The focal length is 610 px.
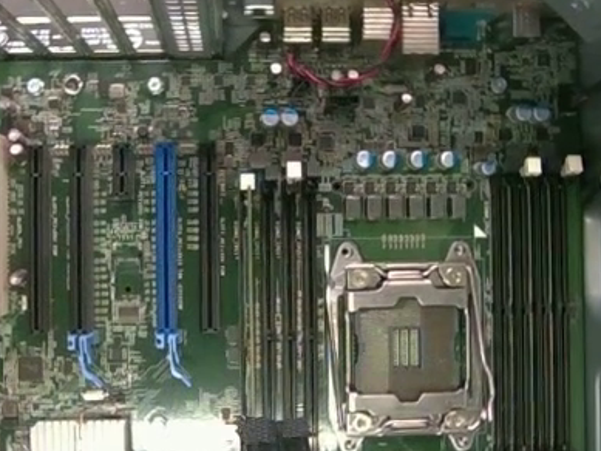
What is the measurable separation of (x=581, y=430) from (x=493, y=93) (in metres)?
0.174

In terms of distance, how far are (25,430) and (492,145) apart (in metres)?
0.269

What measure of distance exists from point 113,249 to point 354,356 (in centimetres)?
12.9

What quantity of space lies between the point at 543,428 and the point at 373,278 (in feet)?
0.367

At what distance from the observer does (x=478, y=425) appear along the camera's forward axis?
0.310 m

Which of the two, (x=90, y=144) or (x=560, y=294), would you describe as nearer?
(x=90, y=144)

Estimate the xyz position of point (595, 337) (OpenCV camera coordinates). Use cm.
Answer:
(14.4, 5.5, 31.3)

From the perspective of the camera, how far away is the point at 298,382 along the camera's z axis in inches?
11.80

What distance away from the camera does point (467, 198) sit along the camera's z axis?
0.312 m

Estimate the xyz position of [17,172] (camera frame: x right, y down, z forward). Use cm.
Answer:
(-13.7, -2.6, 28.4)

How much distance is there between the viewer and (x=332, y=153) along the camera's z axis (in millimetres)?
303

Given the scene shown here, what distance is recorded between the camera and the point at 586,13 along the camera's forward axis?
252 millimetres

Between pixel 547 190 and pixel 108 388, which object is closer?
pixel 108 388

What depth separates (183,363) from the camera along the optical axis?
294mm

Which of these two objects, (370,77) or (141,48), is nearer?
(141,48)

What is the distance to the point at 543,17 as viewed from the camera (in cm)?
30.8

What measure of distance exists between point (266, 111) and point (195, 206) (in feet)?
0.187

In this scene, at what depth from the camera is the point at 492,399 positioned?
0.308 metres

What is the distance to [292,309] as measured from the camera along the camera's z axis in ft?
0.982

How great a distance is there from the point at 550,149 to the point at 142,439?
0.811ft

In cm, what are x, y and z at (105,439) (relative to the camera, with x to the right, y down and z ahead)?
(-9.3, 10.2, 28.3)
